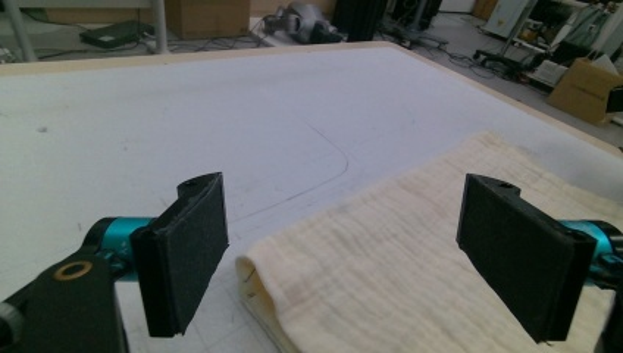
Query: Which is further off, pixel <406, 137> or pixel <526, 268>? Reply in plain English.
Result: Pixel <406, 137>.
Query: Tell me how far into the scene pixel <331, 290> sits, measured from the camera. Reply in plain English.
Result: 6.7 inches, roughly.
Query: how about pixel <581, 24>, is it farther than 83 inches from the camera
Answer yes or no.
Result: yes
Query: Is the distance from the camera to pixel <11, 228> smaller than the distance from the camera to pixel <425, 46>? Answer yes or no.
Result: yes
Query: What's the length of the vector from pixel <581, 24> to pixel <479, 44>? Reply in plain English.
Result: It's about 37.0 inches.
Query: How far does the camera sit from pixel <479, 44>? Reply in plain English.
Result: 146.0 inches or so.
